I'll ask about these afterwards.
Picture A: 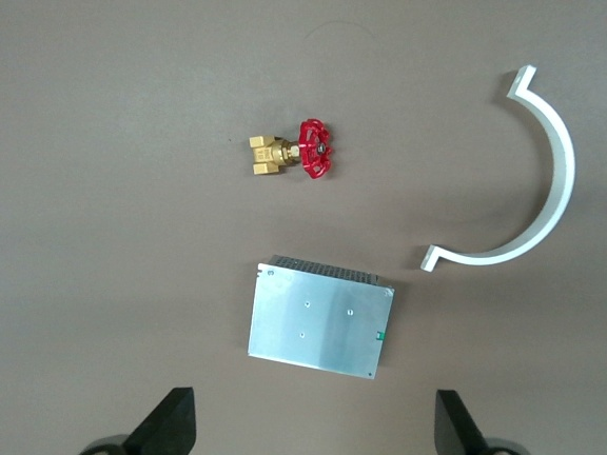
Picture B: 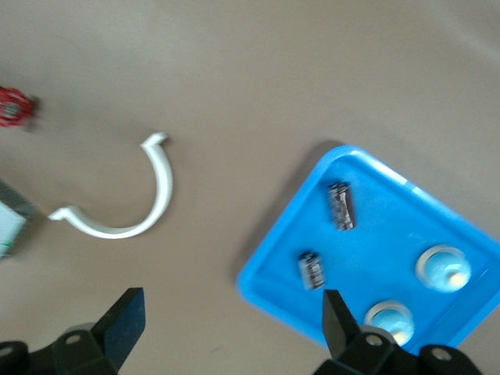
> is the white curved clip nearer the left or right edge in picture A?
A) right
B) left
A
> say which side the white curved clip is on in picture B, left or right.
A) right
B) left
B
